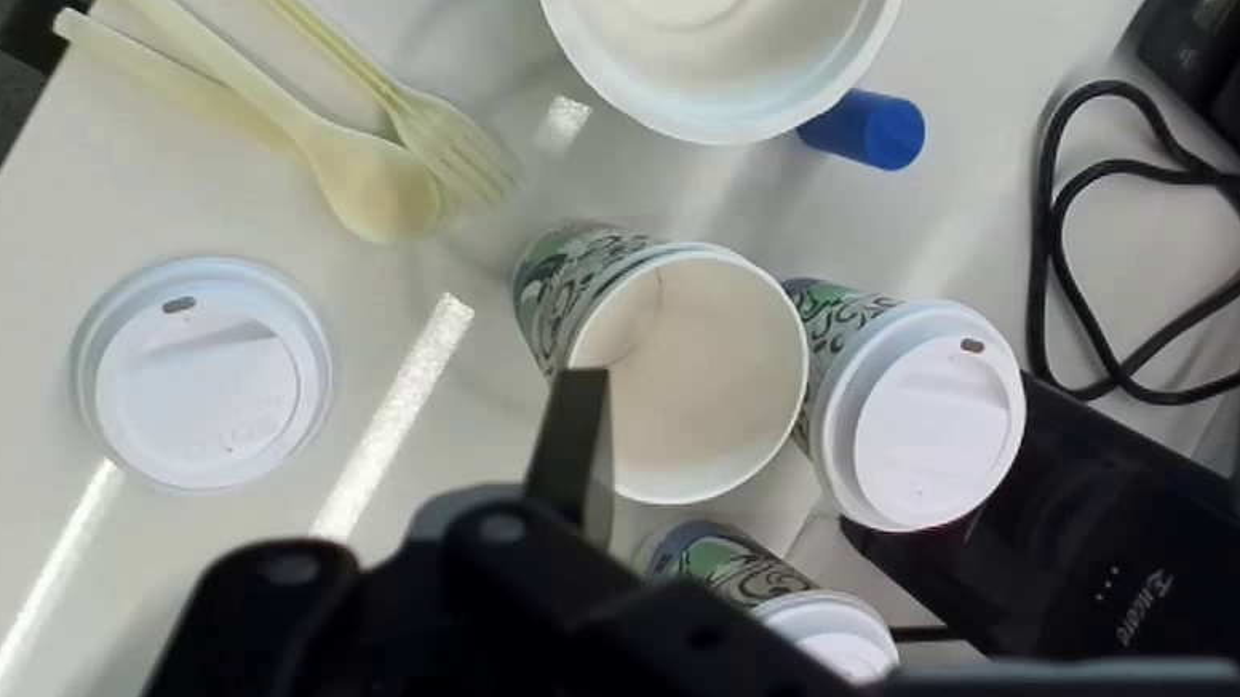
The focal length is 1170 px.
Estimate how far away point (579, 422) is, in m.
0.139
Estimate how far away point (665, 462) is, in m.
0.401
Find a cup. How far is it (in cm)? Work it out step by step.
Position in the image: (906, 432)
Edge pixels: (902, 300), (914, 529)
Apparent size = √((914 − 902)² + (529 − 300)²) = 229 px
Real size ≈ 8.7 cm
Depth = focal length × real size / apparent size = 1170 × 8.7 / 229 = 44.4 cm
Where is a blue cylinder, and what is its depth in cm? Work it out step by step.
Position in the image: (871, 128)
Edge pixels: (824, 112), (922, 143)
Apparent size = √((922 − 824)² + (143 − 112)²) = 103 px
Real size ≈ 4.2 cm
Depth = focal length × real size / apparent size = 1170 × 4.2 / 103 = 47.7 cm
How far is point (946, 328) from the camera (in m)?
0.428
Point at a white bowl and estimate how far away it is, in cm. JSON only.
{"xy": [715, 59], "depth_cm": 48.6}
